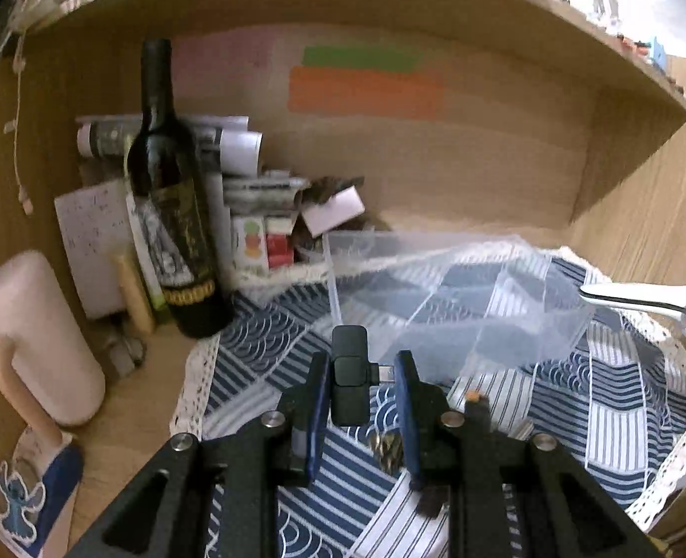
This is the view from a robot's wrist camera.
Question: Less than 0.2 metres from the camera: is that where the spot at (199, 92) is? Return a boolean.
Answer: false

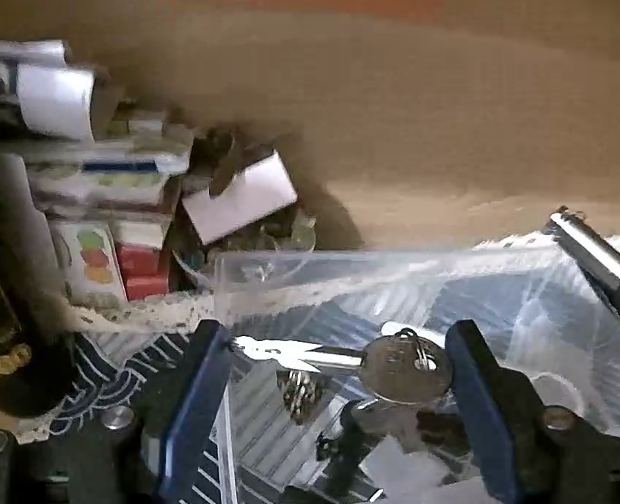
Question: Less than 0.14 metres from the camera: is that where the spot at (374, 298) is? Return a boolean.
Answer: false

